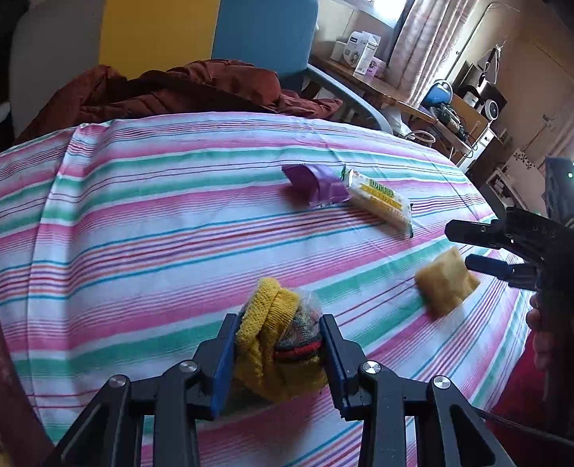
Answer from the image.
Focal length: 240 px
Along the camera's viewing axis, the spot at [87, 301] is 11.9 cm out.
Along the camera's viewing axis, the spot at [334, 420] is 12.0 cm out.
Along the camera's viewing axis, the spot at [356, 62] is 94.5 cm out.
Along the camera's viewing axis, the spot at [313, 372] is 9.6 cm out.
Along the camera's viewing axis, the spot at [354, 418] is 5.7 cm out.
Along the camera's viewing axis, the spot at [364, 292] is 19.7 cm out.
